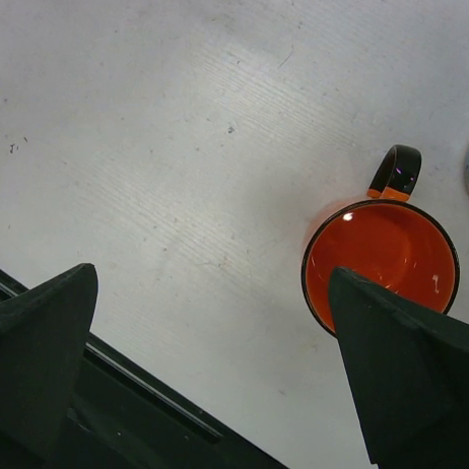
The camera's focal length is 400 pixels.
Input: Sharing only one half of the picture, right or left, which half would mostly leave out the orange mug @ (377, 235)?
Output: left
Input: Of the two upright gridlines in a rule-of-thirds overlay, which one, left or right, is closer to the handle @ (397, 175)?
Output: right
